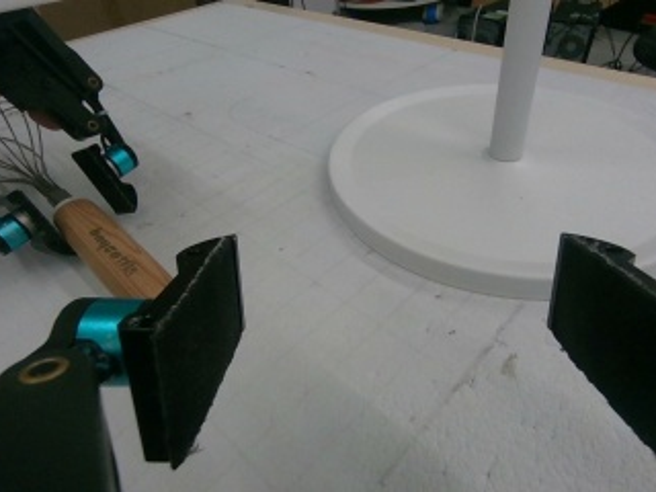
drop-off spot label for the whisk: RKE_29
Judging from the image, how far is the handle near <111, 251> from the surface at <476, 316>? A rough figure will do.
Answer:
6 in
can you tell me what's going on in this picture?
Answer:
a robot gripper is open over a white tabletop, with a round white base and pole ahead and a wooden-handled whisk by another gripper on the left.
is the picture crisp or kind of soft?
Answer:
kind of soft and grainy
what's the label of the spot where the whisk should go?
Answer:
the whisk should go to RKE_29.
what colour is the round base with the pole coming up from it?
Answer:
the round base is white.
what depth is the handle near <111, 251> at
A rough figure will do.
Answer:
8 in
